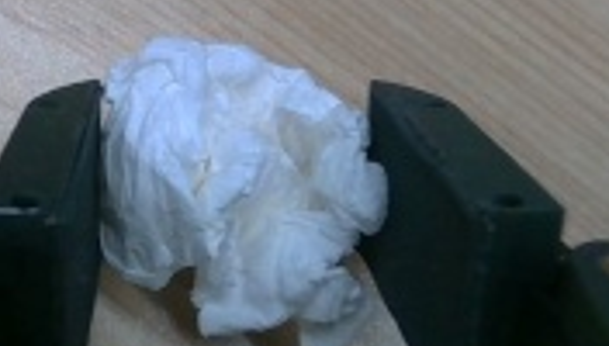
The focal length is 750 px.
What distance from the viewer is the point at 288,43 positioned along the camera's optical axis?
12.7 centimetres

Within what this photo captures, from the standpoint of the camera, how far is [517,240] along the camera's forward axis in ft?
0.242

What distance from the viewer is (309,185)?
0.287 ft

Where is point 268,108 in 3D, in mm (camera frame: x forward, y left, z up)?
(88, 4, 7)

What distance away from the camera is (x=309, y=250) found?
8.4cm

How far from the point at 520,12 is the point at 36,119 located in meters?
0.091

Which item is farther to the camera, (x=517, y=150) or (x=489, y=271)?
(x=517, y=150)

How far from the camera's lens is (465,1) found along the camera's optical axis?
0.137 m

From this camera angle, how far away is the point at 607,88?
138 mm

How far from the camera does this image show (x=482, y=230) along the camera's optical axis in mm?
73

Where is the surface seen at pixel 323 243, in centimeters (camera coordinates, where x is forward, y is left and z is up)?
(8.6, -0.2, -0.8)

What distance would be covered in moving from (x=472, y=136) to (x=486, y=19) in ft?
0.190

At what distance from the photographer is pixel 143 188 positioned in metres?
0.084

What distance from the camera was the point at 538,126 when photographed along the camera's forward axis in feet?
0.438

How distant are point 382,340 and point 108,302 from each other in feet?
0.135

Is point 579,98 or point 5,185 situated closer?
point 5,185

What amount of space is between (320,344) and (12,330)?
0.036m

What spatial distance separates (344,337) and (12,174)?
0.146ft

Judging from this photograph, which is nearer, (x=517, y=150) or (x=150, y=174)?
(x=150, y=174)

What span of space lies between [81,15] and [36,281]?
65 millimetres

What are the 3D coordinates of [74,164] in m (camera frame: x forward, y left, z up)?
(0.075, 0.024, 0.001)
